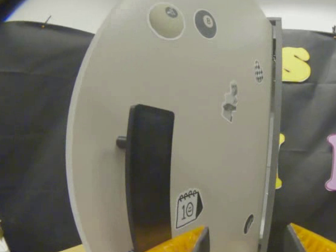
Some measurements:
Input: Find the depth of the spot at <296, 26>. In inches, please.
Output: Looks like 34 in.
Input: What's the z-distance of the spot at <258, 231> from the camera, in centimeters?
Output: Its depth is about 33 cm.
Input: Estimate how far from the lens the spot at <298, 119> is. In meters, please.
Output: About 0.76 m.
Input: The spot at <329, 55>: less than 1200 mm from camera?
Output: Yes.
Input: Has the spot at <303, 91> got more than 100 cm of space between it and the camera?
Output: No.
